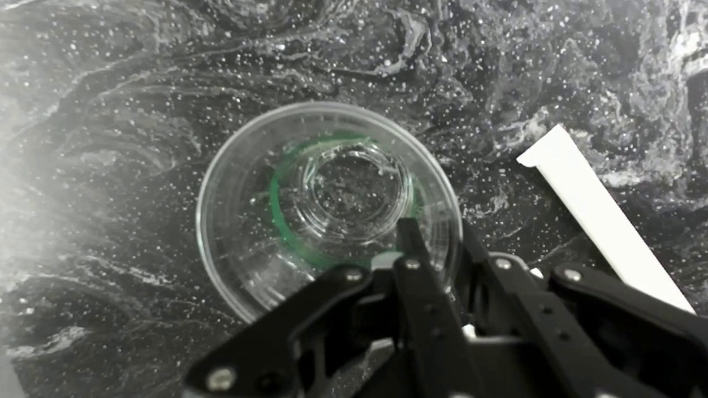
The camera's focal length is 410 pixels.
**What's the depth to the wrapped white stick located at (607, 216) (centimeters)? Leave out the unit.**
21.1

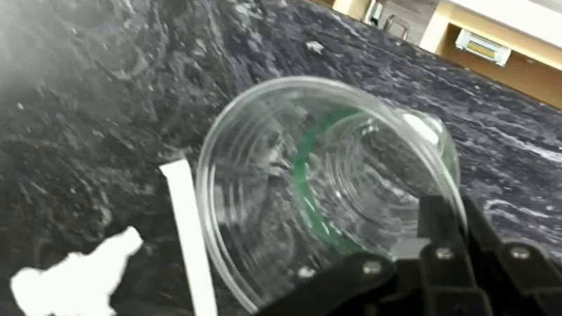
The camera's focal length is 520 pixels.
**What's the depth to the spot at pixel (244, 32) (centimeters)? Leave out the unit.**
36.9

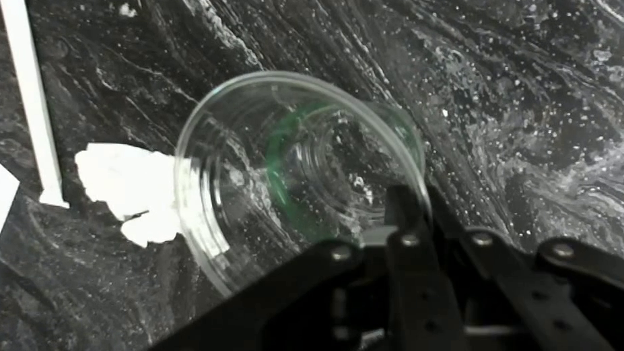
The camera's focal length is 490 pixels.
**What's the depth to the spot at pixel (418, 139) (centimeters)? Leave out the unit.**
24.9

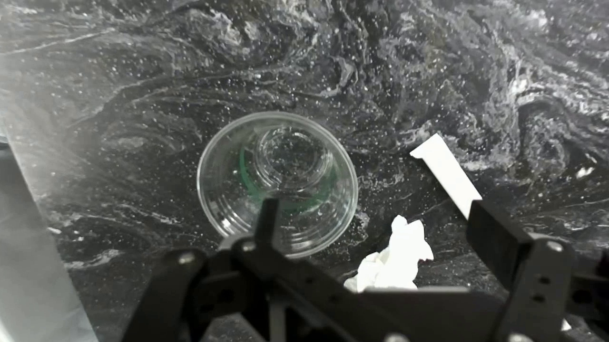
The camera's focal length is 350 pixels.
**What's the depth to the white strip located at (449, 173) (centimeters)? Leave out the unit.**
27.7

